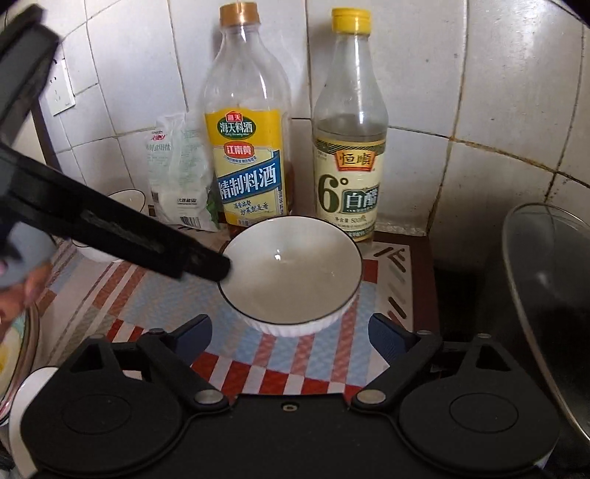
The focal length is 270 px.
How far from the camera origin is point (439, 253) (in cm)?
33.0

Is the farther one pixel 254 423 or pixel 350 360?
pixel 350 360

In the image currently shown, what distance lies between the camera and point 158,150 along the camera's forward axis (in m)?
0.306

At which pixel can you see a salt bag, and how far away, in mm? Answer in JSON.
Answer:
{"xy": [177, 177], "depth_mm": 309}

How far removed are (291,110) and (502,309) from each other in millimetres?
265

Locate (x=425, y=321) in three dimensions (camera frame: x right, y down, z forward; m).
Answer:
(0.132, 0.064, 0.234)

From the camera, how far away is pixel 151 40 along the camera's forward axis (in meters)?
0.217

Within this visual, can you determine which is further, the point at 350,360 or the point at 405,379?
the point at 350,360

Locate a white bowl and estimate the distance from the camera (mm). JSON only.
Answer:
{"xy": [291, 276], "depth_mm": 253}

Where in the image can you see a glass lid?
(546, 287)

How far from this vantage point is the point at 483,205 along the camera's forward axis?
0.876 ft

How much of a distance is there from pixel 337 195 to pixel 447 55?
0.604 ft

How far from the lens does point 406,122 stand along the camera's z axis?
0.777ft

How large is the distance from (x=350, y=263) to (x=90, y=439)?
21.1cm

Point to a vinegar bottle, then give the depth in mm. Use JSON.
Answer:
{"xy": [349, 177], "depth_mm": 222}

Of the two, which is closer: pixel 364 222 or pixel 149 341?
pixel 149 341

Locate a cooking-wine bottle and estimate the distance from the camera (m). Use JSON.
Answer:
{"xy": [247, 166], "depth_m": 0.240}

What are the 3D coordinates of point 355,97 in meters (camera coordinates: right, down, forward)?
(0.054, -0.127, 0.187)

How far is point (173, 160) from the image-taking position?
0.306 m

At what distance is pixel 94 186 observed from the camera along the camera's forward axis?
1.345 feet

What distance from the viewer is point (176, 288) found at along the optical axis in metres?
0.278

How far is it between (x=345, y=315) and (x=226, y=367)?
0.117m
